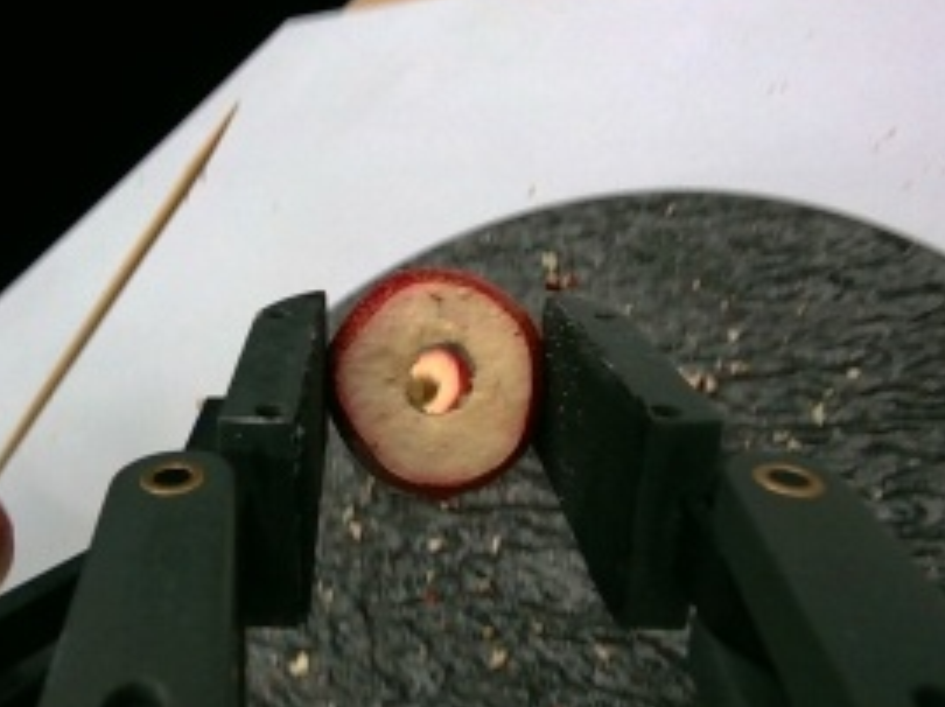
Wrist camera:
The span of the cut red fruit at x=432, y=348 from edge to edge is three centimetres.
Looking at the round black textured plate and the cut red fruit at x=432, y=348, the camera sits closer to the cut red fruit.
